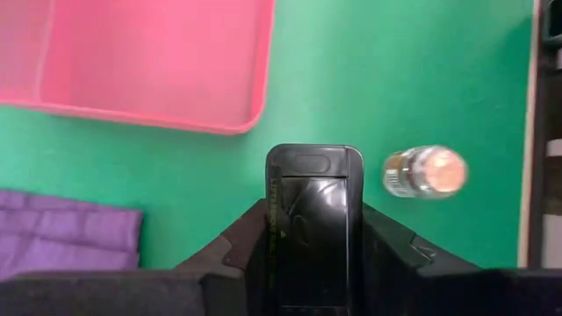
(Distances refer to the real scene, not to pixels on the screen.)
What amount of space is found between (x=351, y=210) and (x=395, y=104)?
0.679ft

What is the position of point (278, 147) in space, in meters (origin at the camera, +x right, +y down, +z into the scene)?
(-0.002, -0.004, 0.093)

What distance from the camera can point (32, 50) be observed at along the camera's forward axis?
0.732 ft

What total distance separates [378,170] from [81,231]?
24.6cm

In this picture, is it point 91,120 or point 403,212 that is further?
point 403,212

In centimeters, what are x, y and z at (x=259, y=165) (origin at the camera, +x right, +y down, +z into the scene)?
(-2.1, 0.4, 24.4)

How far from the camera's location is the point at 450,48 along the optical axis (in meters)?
0.280

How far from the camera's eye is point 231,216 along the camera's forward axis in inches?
9.35

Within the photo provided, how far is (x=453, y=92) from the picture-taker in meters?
0.277

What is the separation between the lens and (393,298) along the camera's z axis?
6.8 centimetres

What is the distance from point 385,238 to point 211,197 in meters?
0.186

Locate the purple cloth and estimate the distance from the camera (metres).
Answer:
[66, 232], 0.209 metres

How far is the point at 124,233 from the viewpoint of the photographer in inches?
8.35

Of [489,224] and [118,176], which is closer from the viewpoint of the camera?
[118,176]

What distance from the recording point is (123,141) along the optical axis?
0.230 metres

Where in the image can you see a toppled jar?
(426,172)

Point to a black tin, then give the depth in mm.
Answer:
[313,220], 89 mm

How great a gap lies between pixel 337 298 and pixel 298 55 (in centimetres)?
21.9

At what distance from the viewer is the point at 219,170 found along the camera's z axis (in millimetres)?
239

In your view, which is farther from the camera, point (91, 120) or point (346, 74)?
point (346, 74)
